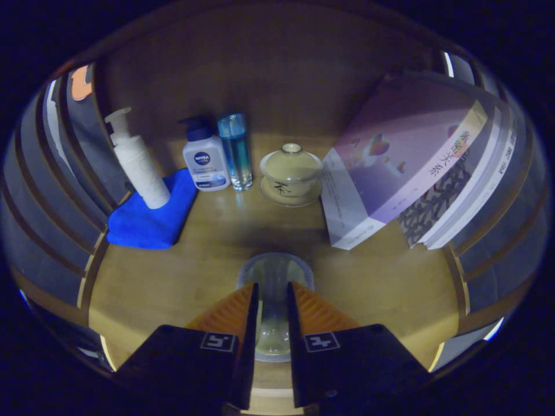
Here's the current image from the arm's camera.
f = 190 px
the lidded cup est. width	7.1 cm
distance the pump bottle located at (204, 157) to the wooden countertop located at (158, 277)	18.8 cm
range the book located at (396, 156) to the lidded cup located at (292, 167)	12.3 cm
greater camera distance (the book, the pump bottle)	the pump bottle
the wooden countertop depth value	17.8 cm
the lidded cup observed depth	22.0 cm
